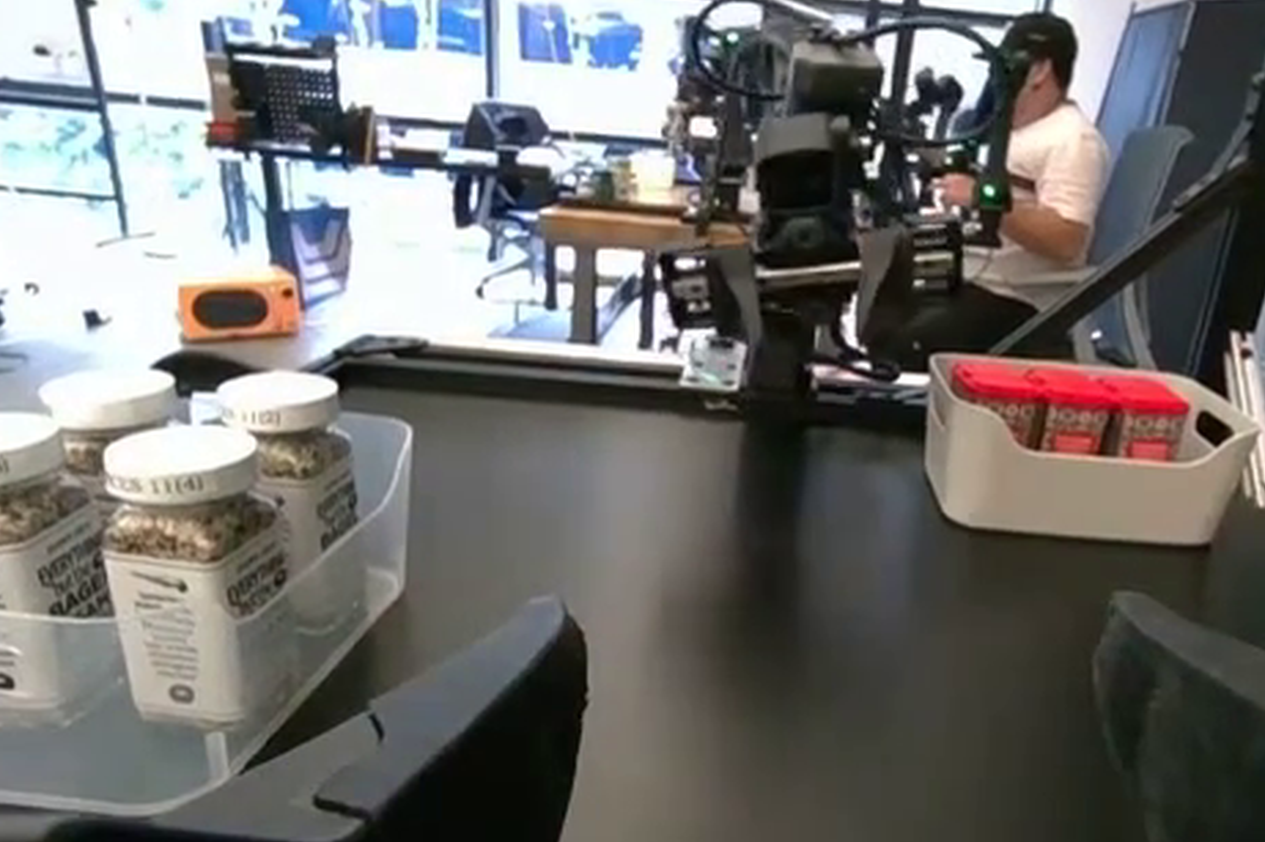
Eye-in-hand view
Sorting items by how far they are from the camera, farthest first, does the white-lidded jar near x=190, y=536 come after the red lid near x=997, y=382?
yes
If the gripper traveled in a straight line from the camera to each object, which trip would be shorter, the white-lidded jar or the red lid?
the white-lidded jar
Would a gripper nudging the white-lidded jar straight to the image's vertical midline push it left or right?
right
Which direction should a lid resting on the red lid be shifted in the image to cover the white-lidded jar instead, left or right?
left
